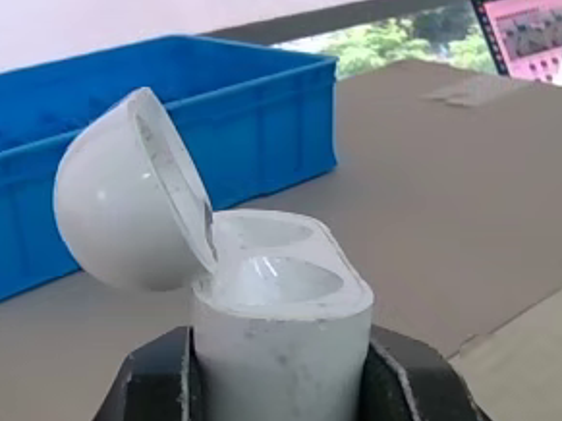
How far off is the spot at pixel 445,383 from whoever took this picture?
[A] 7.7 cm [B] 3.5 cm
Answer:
A
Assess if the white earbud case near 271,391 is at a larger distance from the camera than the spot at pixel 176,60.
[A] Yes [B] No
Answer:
B
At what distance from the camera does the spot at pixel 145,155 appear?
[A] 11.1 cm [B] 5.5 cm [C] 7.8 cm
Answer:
C
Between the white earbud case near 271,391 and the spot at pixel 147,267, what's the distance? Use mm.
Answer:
19 mm
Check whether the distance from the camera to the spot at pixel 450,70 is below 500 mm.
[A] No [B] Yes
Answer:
A
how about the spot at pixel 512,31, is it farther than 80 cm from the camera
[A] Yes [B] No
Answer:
A
